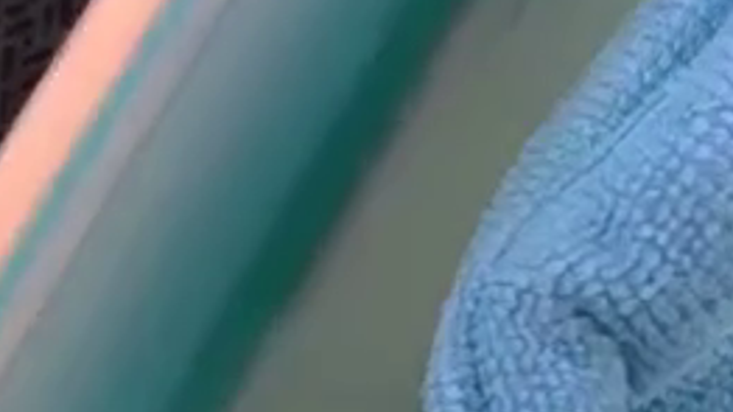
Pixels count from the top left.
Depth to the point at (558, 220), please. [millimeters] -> About 86 millimeters
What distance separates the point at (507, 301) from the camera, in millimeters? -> About 85 millimeters
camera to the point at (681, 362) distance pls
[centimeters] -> About 8.5 centimeters
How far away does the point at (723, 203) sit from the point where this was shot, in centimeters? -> About 8.2 centimeters
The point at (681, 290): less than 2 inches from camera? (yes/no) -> No
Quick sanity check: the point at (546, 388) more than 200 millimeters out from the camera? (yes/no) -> No
